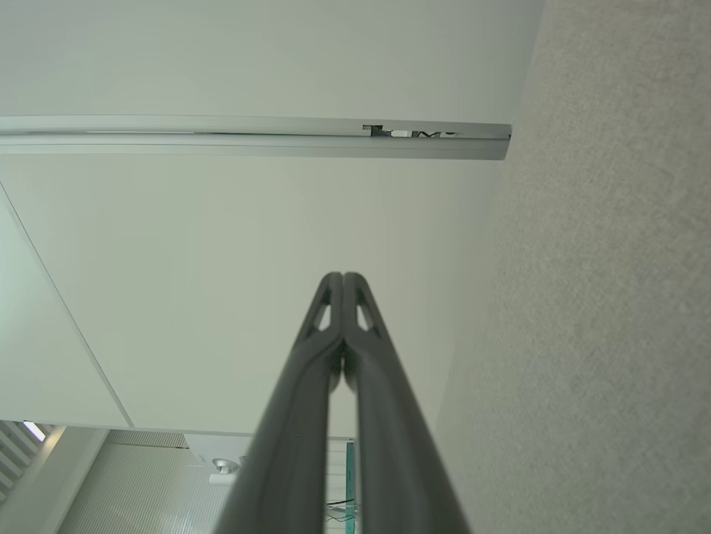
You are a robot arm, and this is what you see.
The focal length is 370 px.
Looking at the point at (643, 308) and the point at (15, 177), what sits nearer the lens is the point at (643, 308).
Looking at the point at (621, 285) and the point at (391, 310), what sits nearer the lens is the point at (621, 285).
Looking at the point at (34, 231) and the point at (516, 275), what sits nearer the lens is the point at (516, 275).
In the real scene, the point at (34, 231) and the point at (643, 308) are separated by 41 inches, point to point.
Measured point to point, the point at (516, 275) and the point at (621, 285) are 5 inches apart.
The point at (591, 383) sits 8 inches from the camera.
